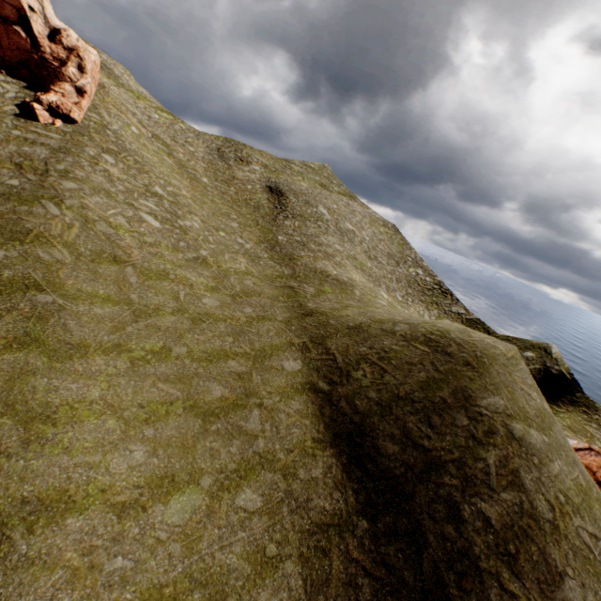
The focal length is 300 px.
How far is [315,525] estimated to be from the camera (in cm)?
1173

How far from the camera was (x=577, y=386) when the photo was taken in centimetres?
3069

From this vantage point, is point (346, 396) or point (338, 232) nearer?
point (346, 396)

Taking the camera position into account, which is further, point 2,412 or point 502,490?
point 502,490

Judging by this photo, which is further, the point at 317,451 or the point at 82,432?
the point at 317,451

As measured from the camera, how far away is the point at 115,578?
905 cm

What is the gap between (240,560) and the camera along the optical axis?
10.6m

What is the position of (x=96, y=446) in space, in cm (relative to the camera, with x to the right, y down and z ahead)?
(-743, 531, 1093)

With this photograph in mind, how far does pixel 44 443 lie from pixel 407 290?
39402 mm

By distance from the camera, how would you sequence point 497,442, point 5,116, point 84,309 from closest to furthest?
point 497,442
point 84,309
point 5,116

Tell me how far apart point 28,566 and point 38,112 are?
90.4 feet

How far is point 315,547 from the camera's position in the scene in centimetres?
1127

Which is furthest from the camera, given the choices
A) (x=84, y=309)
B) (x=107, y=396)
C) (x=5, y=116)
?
(x=5, y=116)

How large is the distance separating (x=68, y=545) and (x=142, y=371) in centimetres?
641

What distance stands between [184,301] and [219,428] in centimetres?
840

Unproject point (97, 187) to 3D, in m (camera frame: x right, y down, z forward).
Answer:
(-13.90, -7.74, 20.55)

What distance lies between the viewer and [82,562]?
29.3 feet

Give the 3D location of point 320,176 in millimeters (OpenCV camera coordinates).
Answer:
(4531, -27923, 67438)

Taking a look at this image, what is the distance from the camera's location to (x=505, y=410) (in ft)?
48.1

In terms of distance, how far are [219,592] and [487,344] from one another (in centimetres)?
1742

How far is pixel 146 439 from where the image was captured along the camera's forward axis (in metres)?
12.0

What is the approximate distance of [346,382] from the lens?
16.3 meters

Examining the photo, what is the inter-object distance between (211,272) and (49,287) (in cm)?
990
